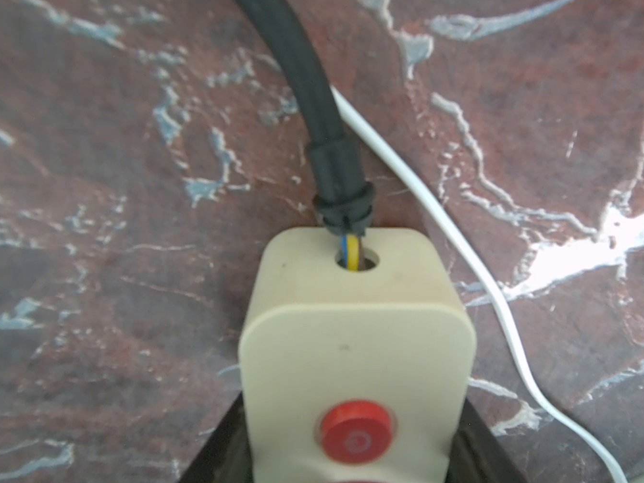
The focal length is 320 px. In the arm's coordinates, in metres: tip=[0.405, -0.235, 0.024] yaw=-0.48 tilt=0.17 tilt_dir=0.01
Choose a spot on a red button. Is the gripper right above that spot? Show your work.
Red button: at (354, 429)
Going straight down, the gripper lands at: (348, 389)
Gap right in the picture ~ -0.002 m
Gap up in the picture ~ 0.018 m (measured parallel to the ground, though from here the point appears below the landing spot)
Picture right, in the arm's axes = (cos(yaw), sin(yaw)) = (cos(-0.48), sin(-0.48)) = (0.887, -0.462)
Picture up, in the arm's axes = (-sin(yaw), cos(yaw)) = (0.462, 0.887)
Move = gap right * picture right + gap up * picture up = -0.002 * (0.887, -0.462) + 0.018 * (0.462, 0.887) = (0.007, 0.017) m
New position = tip + move = (0.405, -0.235) + (0.007, 0.017) = (0.412, -0.218) m
Distance to move = sqrt(0.007**2 + 0.017**2) = 0.018 m
Lined up (within 0.02 m)? 0.018 < 0.02, so yes
